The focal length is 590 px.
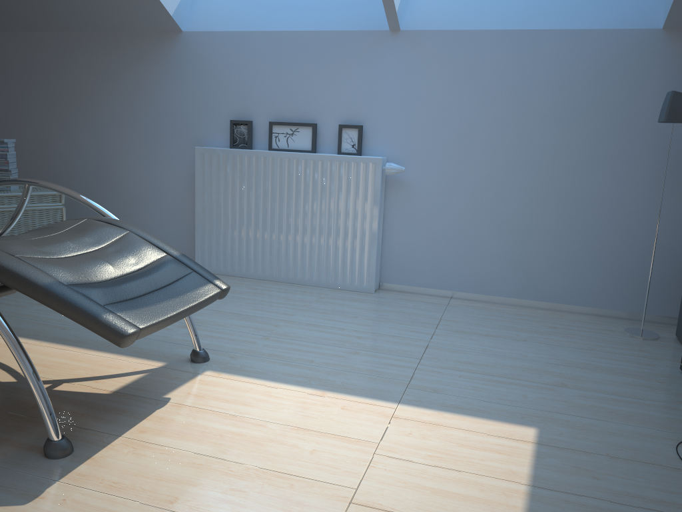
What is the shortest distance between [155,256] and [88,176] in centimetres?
230

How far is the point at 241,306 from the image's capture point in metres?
3.12

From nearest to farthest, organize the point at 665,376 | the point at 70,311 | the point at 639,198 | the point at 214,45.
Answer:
the point at 70,311
the point at 665,376
the point at 639,198
the point at 214,45

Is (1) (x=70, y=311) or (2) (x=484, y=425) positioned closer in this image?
(1) (x=70, y=311)

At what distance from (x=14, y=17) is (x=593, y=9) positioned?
357 cm

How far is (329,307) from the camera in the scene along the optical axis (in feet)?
10.5

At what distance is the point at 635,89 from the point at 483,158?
0.82 metres

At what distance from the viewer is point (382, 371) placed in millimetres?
2343

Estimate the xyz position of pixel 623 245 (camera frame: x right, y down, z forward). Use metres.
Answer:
(1.52, -0.06, 3.17)

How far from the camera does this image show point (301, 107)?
356cm

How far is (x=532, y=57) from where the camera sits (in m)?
3.14

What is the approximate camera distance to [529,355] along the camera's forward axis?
8.54ft

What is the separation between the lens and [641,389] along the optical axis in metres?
2.29

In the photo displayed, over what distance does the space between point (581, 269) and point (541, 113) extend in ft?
2.88

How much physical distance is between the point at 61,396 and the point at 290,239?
1.82m

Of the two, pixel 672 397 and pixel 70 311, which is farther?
pixel 672 397

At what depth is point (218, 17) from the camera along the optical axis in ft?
12.0

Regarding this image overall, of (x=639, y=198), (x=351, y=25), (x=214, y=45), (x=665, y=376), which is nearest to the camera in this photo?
(x=665, y=376)

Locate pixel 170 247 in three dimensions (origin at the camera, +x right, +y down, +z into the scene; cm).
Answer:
(-65, -3, 223)

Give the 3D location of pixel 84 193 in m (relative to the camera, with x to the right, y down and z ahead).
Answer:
(-1.80, -0.44, 4.14)

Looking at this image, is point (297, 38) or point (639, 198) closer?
point (639, 198)

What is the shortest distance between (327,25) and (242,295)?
164 centimetres

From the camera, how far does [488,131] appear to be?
327cm
